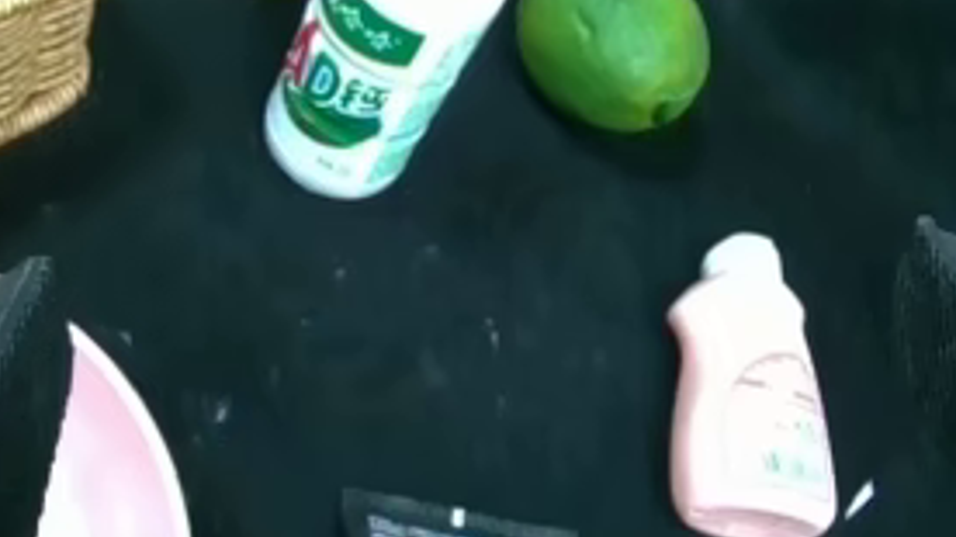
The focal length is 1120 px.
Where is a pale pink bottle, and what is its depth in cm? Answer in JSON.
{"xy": [753, 472], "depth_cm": 35.3}
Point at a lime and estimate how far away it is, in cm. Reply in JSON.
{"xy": [614, 46], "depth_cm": 40.3}
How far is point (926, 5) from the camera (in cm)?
56.9
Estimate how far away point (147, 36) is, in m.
0.39
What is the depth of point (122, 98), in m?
0.37
